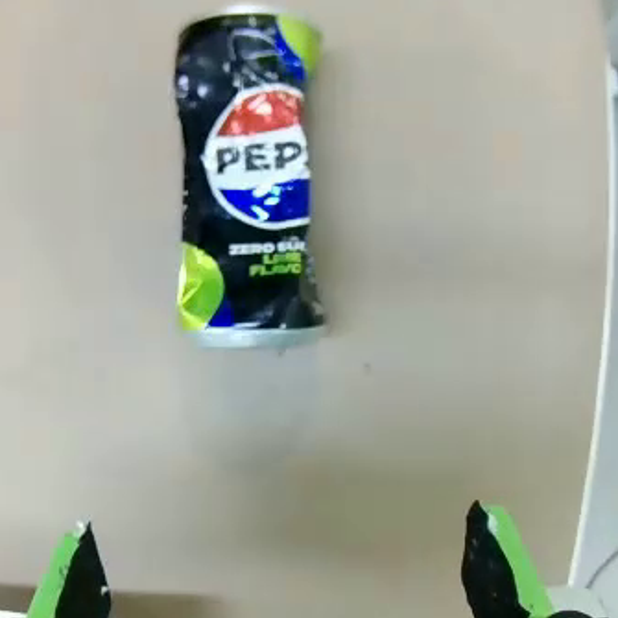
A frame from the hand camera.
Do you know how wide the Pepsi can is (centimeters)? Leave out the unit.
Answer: 4
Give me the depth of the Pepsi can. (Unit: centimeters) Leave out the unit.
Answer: 21
